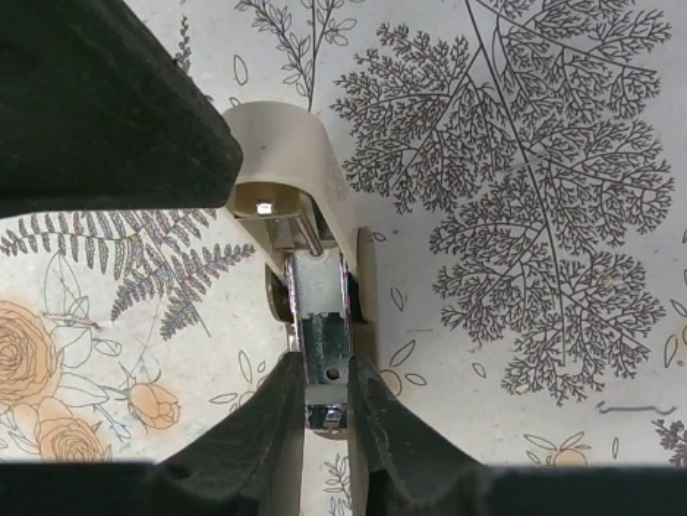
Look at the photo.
(1) What's the extra depth of the stapler near (284, 161) beyond the surface at (177, 122) (millimetres)? Use a full sentence.
Solution: Taking the surface at (177, 122) as the reference, the stapler near (284, 161) is farther away by 24 mm.
(2) How far back from the lens is the surface at (520, 37) (millimetres)? Use a full sentence.
Solution: As far as I can tell, the surface at (520, 37) is 158 mm from the camera.
(3) What distance separates the stapler near (284, 161) from the surface at (290, 443) (millimetres)? Use a full sentence.
Solution: The vector from the stapler near (284, 161) to the surface at (290, 443) has a length of 48 mm.
